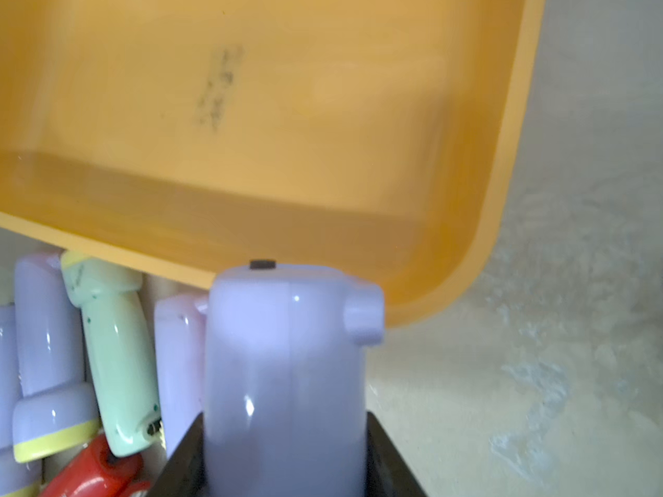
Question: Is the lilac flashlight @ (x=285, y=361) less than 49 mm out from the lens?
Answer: No

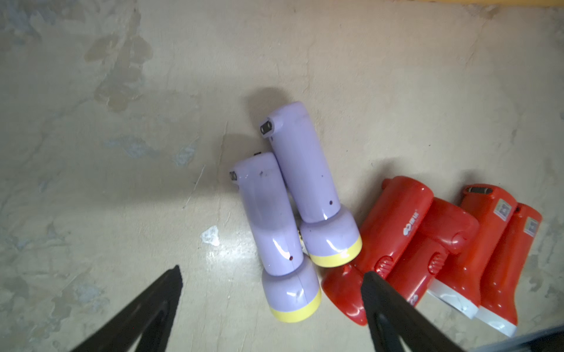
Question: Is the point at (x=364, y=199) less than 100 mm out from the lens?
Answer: No

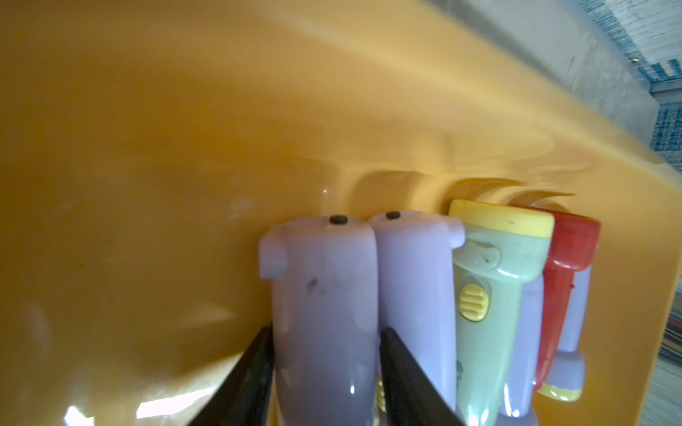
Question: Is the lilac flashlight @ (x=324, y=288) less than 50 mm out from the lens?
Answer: No

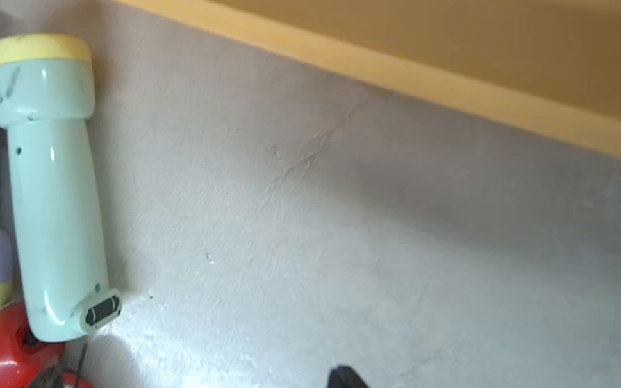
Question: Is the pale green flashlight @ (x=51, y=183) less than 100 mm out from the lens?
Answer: No

